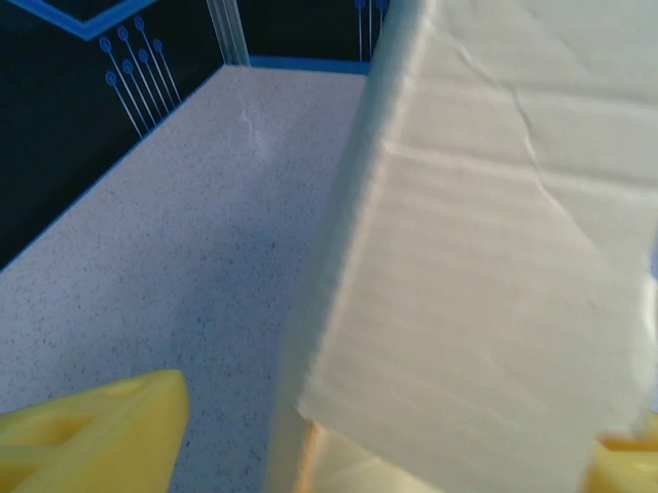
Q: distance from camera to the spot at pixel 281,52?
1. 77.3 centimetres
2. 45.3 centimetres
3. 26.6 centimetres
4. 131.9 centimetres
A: 1
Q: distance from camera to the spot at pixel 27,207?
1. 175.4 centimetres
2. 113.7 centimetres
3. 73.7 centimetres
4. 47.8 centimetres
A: 4
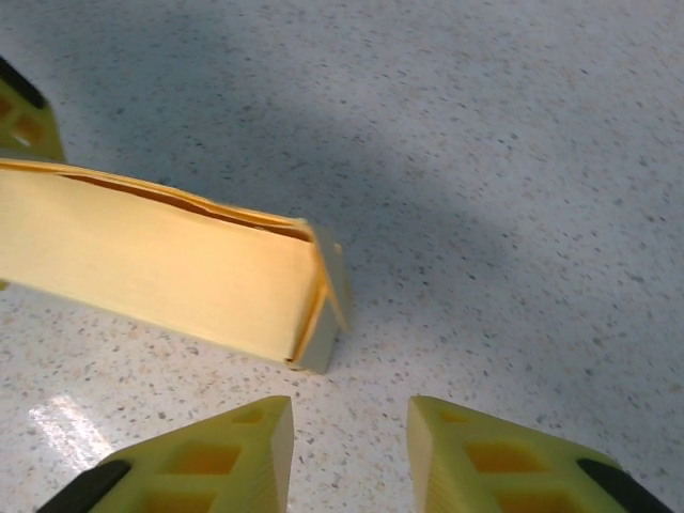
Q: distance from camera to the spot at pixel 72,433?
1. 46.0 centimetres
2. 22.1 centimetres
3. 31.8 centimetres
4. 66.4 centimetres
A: 2
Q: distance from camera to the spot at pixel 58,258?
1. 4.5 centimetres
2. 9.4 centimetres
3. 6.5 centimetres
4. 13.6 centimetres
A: 4
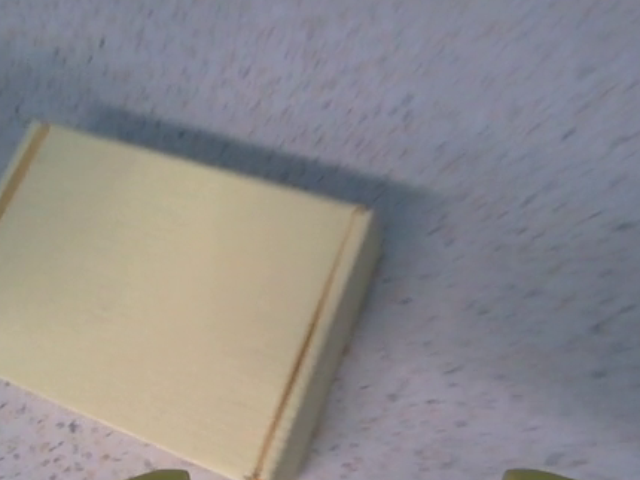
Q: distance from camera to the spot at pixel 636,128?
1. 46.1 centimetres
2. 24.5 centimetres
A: 2
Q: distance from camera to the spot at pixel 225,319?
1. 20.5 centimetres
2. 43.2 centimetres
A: 1
